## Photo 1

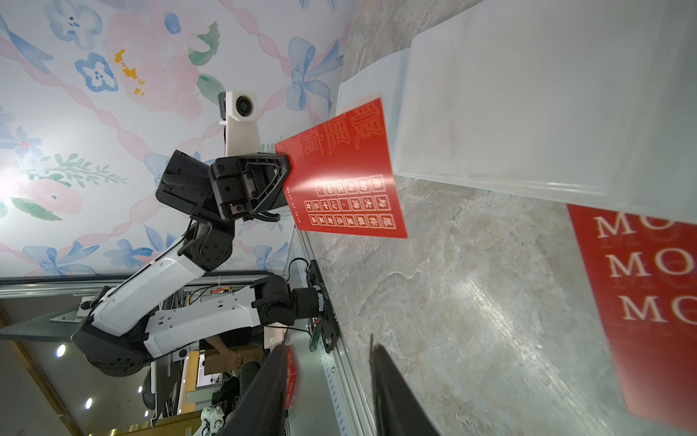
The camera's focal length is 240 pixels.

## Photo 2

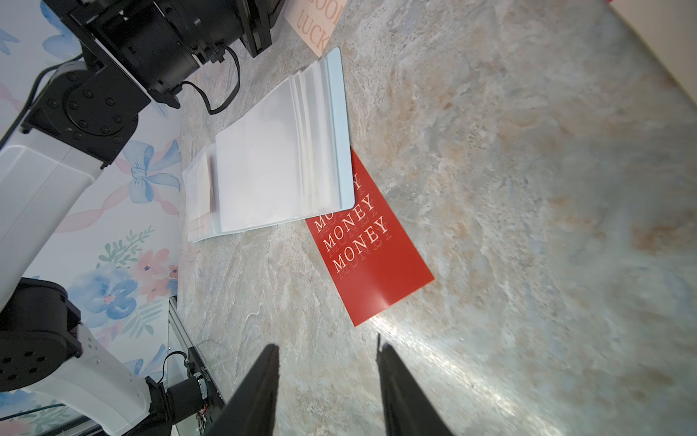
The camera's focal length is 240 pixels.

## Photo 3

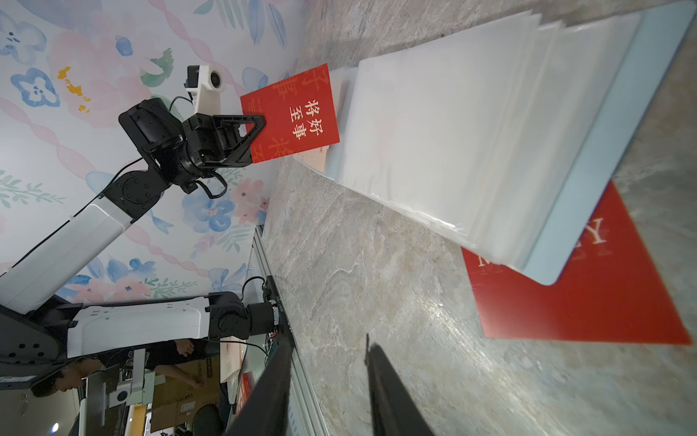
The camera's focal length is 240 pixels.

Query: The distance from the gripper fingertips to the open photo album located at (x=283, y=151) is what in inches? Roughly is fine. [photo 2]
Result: 10 inches
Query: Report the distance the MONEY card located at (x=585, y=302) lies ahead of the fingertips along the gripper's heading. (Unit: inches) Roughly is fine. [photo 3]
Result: 2 inches
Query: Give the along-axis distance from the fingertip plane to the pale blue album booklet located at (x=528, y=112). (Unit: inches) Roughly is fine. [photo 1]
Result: 6 inches
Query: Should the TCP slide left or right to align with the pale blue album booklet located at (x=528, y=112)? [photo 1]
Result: right
